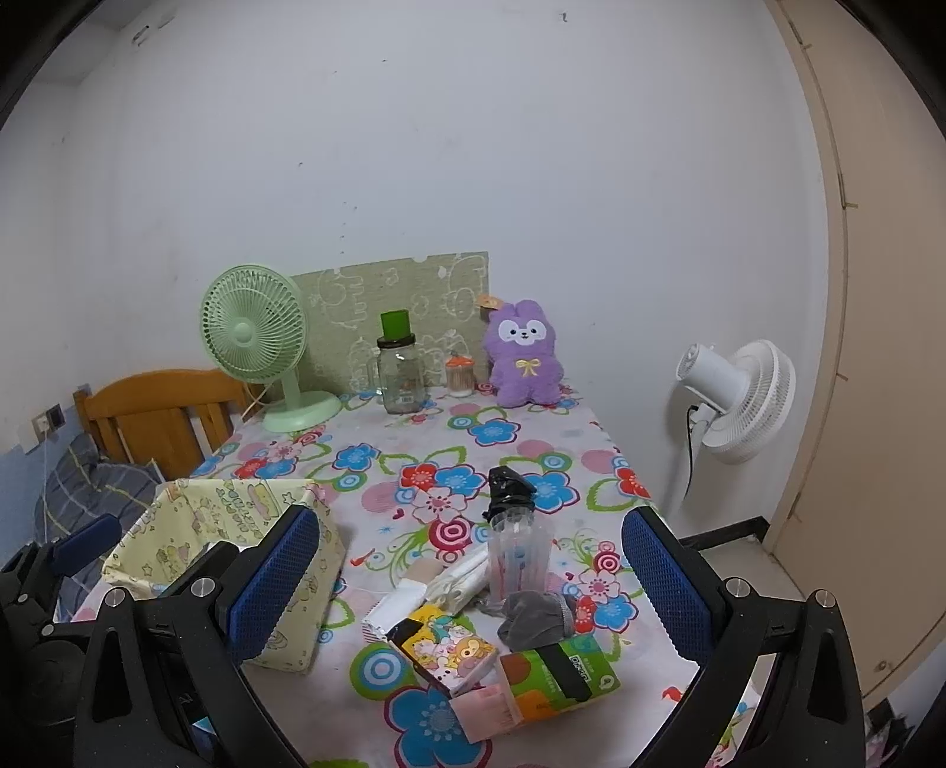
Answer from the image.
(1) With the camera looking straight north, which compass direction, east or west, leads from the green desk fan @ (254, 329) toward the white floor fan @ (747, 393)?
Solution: east
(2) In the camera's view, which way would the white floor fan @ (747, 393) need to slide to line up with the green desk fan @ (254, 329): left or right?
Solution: left
